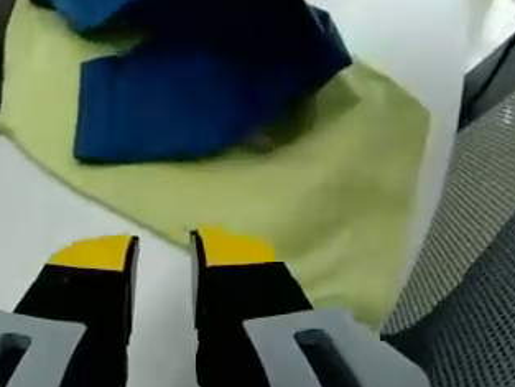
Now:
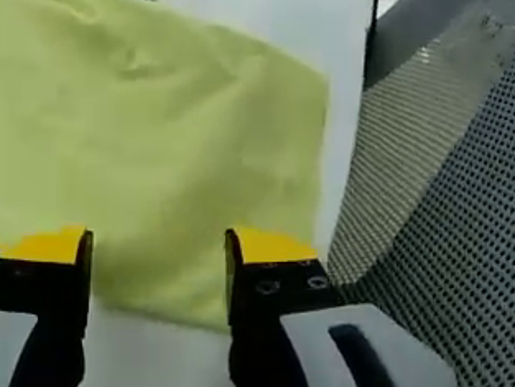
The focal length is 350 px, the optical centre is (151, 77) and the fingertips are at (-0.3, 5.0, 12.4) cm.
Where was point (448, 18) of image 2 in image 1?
out of view
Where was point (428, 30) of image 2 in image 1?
out of view
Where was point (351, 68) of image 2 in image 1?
[449, 107]
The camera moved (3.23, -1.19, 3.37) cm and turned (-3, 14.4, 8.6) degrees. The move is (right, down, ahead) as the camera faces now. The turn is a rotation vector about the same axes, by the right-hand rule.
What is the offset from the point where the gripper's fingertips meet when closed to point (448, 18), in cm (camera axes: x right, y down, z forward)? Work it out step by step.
Match in image 1: out of view, so can't triangulate
Estimated depth ≈ 18.0 cm
Right of the camera ≈ 21.1 cm
Down from the camera ≈ -4.2 cm
Offset = (right, down, depth) − fingertips = (21.1, -4.2, 18.0) − (-0.3, 5.0, 12.4) = (21.4, -9.2, 5.6) cm
Between the fingers? no
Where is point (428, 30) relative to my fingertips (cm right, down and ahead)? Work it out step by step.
Match in image 1: out of view, so can't triangulate
Estimated depth ≈ 19.5 cm
Right of the camera ≈ 20.2 cm
Down from the camera ≈ -3.4 cm
Offset = (right, down, depth) − fingertips = (20.2, -3.4, 19.5) − (-0.3, 5.0, 12.4) = (20.5, -8.4, 7.1) cm
Between the fingers? no
